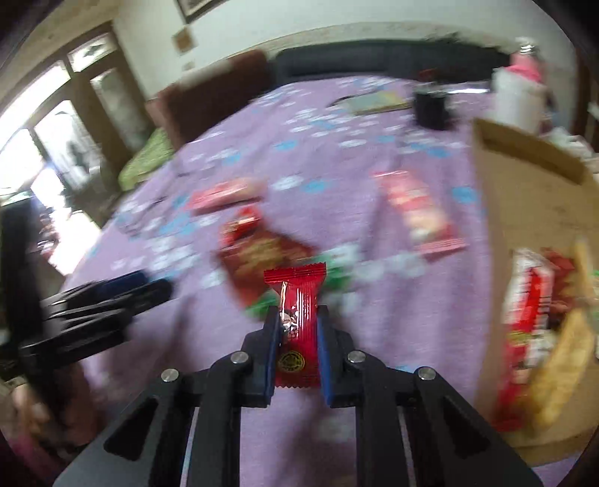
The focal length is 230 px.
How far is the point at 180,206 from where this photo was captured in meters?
0.271

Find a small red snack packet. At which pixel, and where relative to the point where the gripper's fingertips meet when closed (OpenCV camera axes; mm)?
(298, 311), offset (-1, -7, -17)

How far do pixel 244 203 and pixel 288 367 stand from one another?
17.8 cm

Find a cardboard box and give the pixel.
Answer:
(524, 194)

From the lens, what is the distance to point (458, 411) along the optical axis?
45 millimetres

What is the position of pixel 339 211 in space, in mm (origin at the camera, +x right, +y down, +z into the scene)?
(35, -34, 190)

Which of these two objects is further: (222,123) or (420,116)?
(222,123)

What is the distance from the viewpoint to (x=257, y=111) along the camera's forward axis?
17.20 inches

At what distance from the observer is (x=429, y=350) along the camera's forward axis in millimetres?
109

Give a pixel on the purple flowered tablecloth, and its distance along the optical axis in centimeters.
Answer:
[337,160], 23.5 centimeters

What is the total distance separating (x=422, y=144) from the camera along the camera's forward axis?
0.728 feet

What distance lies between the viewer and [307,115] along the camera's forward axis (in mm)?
353

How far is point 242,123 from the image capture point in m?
0.406

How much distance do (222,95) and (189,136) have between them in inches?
13.81

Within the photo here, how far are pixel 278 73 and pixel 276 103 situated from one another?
1185mm

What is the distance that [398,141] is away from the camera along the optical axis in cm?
23.1

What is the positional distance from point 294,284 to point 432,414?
0.091m

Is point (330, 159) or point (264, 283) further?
point (330, 159)

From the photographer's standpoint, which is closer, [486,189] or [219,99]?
[486,189]

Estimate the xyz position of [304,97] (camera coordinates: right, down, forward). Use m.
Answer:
(0.015, -0.348, 0.435)
